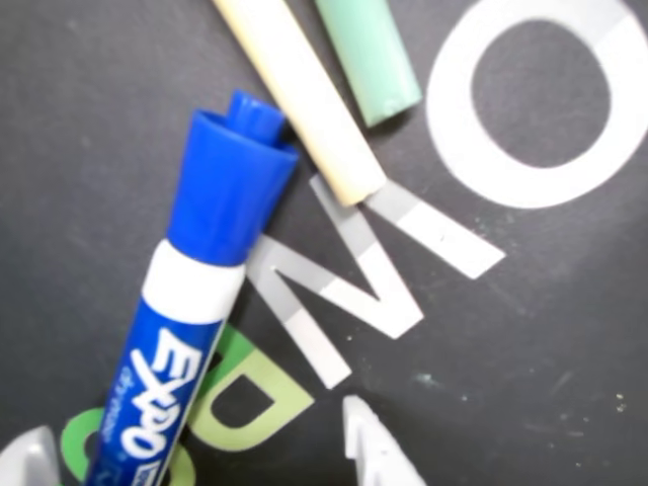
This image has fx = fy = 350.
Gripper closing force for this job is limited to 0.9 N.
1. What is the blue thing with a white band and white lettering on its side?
An Expo dry erase marker
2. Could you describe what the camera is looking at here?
A dark surface printed with large white and green lettering has a few slim items lying on it. There is a blue and white Expo marker on the left, with a cream stick and a pale green stick near the top. Light-coloured gripper tips poke in at the bottom edge.
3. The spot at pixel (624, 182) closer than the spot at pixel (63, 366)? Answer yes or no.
yes
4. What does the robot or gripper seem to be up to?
It seems to be reaching toward the marker, perhaps to pick it up.
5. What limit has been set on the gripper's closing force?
0.9 N
